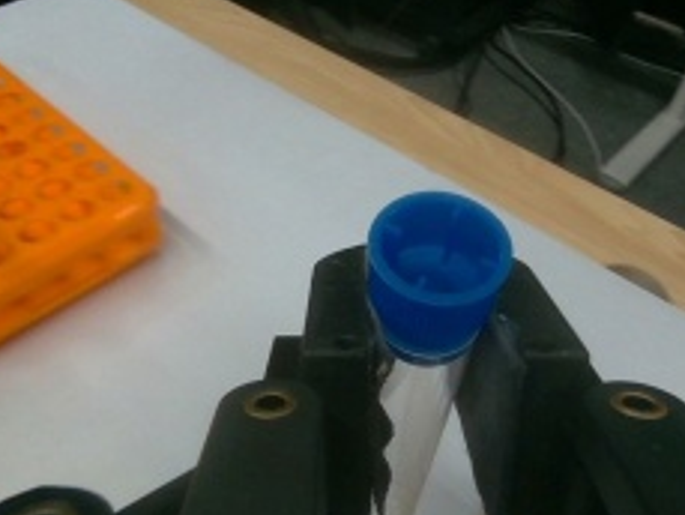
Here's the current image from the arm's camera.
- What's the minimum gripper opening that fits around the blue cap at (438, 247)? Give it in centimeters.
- 1.7 cm
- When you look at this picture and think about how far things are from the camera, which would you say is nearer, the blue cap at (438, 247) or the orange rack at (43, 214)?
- The blue cap
